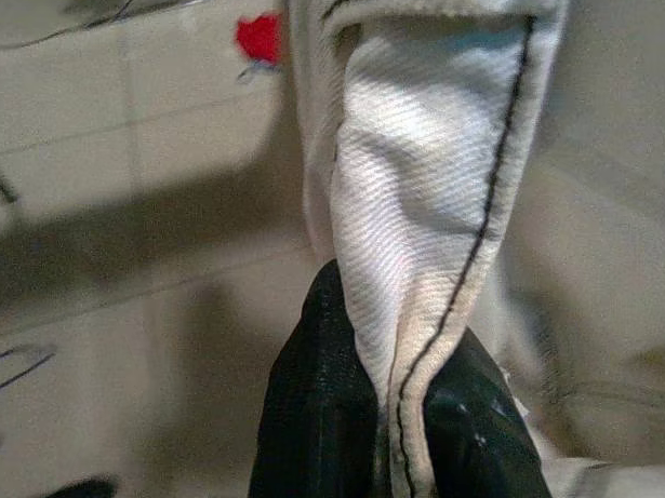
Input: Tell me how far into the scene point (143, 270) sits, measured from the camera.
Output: I'd say 86.0 cm.
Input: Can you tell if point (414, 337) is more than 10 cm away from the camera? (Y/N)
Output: N
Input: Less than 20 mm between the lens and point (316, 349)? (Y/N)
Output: N
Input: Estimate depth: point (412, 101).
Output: 5.8 cm.
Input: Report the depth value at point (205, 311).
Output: The depth is 82.3 cm.
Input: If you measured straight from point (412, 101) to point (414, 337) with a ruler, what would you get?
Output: 3.3 cm
